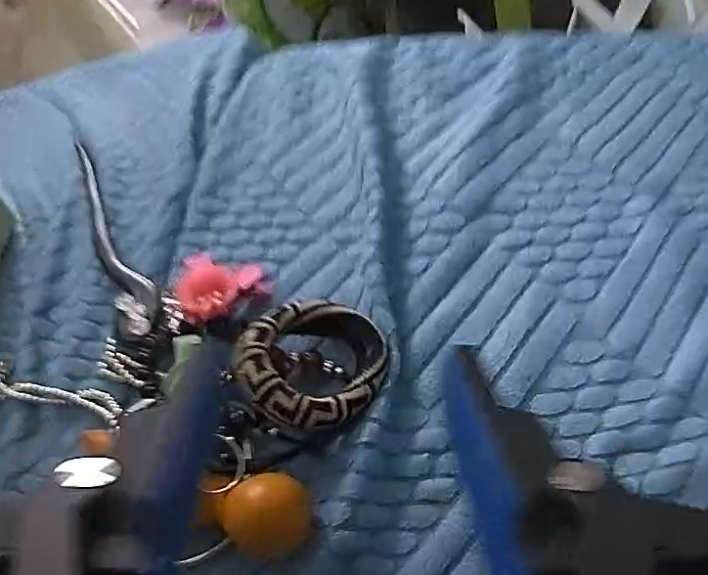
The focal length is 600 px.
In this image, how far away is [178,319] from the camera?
217 mm

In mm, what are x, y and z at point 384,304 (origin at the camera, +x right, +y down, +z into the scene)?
(11, 6, 218)

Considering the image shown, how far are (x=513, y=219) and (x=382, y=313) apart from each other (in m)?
0.07

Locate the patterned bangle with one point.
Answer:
(311, 360)

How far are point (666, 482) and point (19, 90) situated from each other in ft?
1.59

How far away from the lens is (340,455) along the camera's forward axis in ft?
0.62

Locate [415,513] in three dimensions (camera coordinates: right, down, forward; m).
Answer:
(0.019, 0.070, 0.176)

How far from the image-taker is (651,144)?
0.23 metres

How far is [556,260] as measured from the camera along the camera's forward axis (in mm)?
216

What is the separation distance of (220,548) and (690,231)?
204mm

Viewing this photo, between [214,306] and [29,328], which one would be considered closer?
[214,306]

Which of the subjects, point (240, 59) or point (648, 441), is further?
point (240, 59)

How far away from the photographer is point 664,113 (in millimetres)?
242

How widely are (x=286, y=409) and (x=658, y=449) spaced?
119 mm

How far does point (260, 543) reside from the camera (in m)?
0.16

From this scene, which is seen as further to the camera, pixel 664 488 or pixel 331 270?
pixel 331 270

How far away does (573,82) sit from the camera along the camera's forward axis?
26.2cm

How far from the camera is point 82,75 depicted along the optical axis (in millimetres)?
377
